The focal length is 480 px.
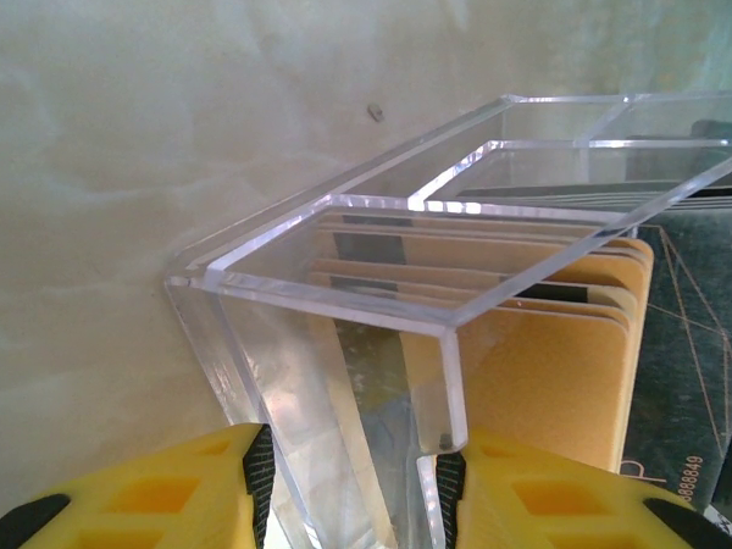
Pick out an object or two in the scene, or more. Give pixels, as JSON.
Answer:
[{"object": "clear tray", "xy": [311, 281]}]

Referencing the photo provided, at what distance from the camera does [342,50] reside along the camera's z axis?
8.8cm

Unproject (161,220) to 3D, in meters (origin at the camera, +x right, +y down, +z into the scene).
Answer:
(-0.033, -0.009, 0.075)

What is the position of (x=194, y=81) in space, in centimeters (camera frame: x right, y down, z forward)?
(-2.6, -3.0, 7.2)

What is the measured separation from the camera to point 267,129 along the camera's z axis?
0.083 meters

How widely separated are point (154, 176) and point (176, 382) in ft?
0.122

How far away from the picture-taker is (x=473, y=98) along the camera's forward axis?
4.56 inches

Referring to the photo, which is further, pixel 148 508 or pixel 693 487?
pixel 693 487

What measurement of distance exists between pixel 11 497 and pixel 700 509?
0.423ft

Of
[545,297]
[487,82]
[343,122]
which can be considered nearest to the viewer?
[545,297]

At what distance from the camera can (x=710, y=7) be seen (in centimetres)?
19.2

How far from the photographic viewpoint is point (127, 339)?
7.7 centimetres

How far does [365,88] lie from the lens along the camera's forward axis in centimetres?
9.4

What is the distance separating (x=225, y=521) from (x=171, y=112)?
59 millimetres

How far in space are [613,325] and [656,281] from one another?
0.021 meters

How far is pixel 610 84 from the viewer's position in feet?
0.518

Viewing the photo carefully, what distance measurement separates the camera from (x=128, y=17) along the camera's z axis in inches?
2.53

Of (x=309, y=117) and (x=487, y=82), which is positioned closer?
(x=309, y=117)
